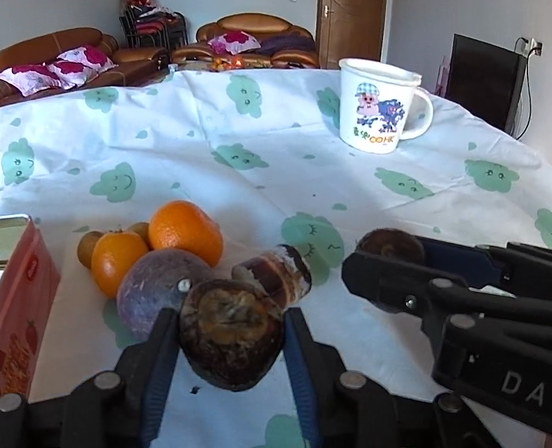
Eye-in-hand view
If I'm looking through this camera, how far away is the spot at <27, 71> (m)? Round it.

Maybe 1.74 metres.

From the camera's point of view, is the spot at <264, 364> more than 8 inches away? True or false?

False

